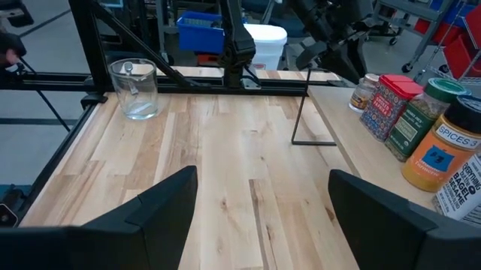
**Question:** lateral delta fingertips to the lid near [463, 112]
Spell it out.
**Answer:** two hundred eleven millimetres right

